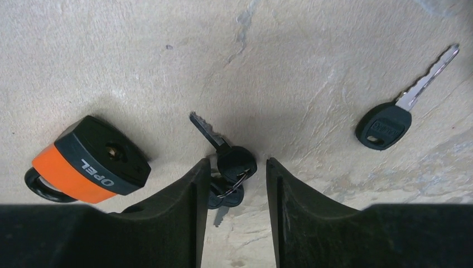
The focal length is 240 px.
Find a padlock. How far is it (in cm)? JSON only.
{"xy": [91, 167], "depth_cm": 11.7}
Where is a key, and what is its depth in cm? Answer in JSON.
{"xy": [383, 125], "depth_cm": 13.4}
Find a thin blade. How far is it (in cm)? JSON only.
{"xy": [406, 101], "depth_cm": 13.1}
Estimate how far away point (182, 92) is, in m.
0.123
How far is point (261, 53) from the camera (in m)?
0.113
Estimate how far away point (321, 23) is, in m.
0.107
